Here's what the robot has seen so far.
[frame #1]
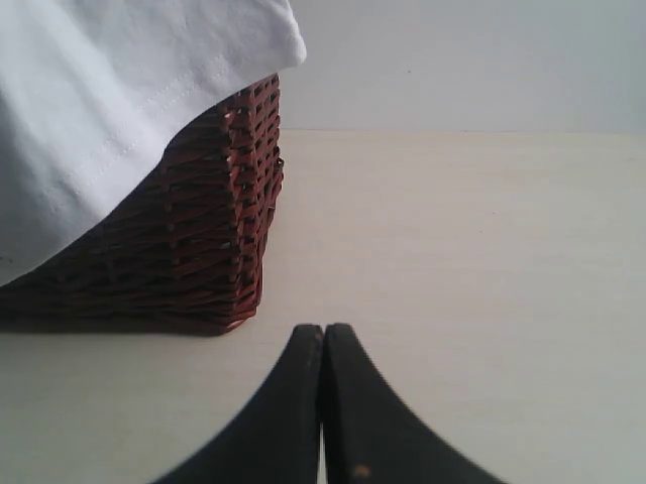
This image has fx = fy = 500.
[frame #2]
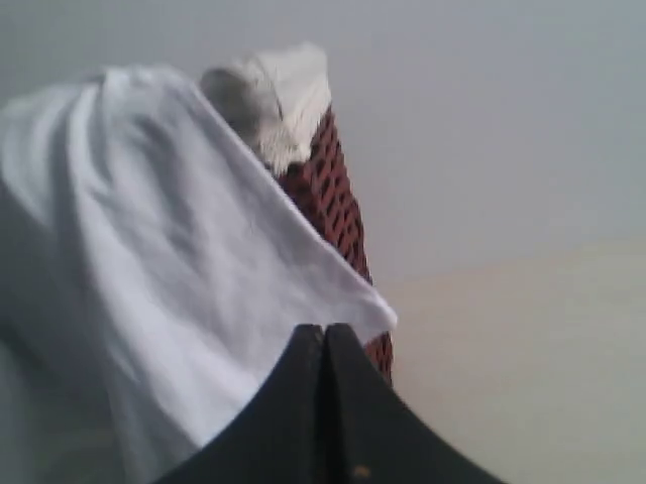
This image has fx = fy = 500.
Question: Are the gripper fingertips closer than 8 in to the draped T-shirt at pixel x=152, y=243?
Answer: yep

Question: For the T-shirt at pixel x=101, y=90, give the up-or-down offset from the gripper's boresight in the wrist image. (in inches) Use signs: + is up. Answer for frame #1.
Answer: +2.0

